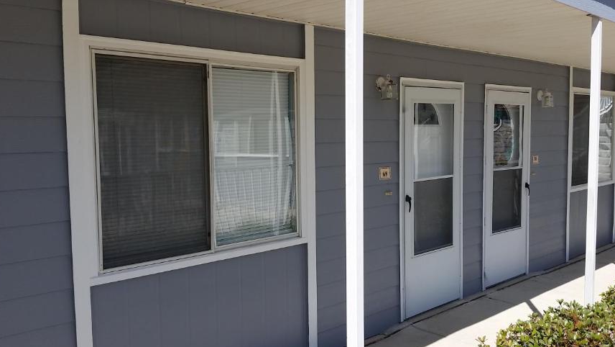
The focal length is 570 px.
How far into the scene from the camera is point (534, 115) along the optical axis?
632 cm

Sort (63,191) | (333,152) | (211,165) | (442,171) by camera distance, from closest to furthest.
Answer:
(63,191)
(211,165)
(333,152)
(442,171)

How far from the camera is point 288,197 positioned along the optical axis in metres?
4.01

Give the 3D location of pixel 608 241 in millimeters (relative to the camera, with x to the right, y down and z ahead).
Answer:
(4200, 949, 7969)

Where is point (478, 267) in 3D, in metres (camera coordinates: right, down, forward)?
(1.69, 0.93, 5.63)

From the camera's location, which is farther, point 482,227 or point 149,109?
point 482,227

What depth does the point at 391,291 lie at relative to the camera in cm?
473

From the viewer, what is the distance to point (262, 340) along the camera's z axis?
3.80m

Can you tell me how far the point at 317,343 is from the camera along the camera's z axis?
4115mm

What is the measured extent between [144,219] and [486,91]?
145 inches

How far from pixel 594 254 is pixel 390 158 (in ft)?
5.41

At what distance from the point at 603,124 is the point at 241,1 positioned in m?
6.44

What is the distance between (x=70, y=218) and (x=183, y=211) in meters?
0.72

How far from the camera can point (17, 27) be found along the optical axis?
2.68m

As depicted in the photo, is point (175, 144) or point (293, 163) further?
point (293, 163)

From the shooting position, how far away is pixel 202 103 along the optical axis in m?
3.48

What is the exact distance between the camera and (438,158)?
205 inches

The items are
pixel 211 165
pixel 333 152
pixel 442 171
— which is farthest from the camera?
pixel 442 171

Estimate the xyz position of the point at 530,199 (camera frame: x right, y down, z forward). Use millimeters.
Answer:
(2468, 291, 6325)

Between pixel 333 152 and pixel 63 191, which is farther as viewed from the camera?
pixel 333 152

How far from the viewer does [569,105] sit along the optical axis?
6883 millimetres

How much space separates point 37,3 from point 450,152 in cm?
370

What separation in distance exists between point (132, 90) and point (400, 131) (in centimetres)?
231
